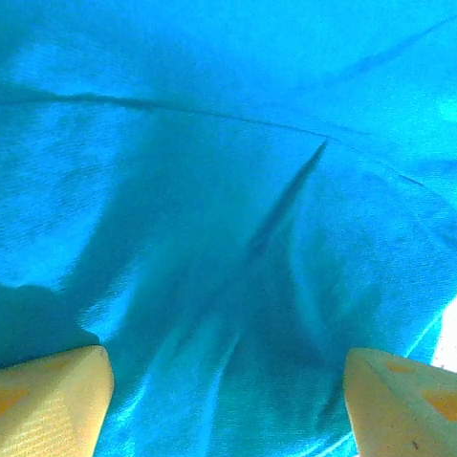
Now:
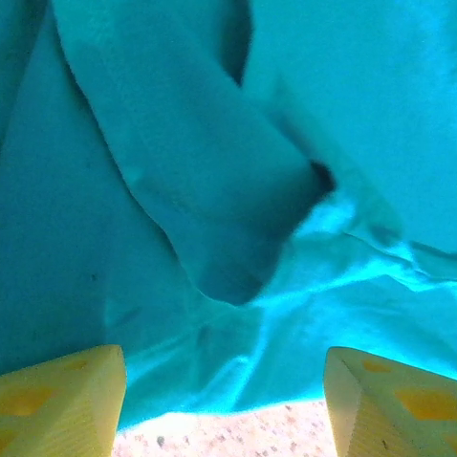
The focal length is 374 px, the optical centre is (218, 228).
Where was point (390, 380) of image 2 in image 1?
on the gripper
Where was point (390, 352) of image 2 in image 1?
out of view
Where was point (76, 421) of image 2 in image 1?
on the gripper
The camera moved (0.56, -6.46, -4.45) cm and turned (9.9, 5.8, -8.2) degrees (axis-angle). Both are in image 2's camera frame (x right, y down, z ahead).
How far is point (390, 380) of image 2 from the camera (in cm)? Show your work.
In image 1: it moves with the camera, so can't triangulate
Depth by eye ≈ 7.2 cm
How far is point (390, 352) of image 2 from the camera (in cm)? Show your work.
In image 1: out of view, so can't triangulate
Depth by eye ≈ 18.7 cm
